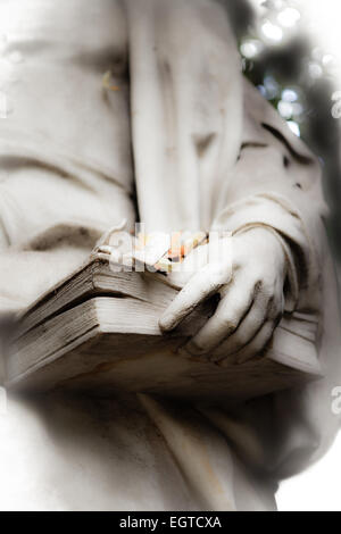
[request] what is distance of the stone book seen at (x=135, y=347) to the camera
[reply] 1.32 m
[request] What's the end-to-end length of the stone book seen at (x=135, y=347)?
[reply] 0.35 m
